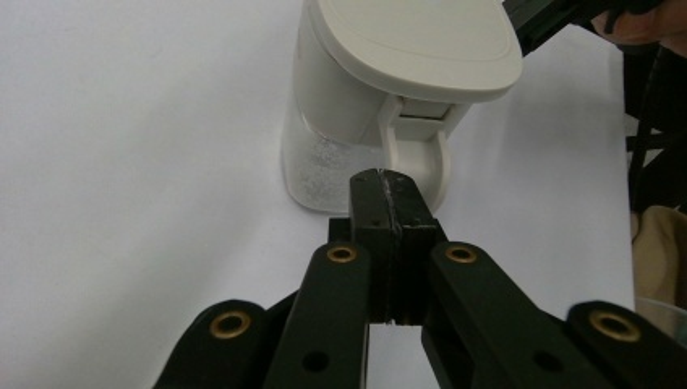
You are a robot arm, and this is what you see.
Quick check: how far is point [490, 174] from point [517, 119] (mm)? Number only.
69

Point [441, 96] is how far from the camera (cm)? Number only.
11

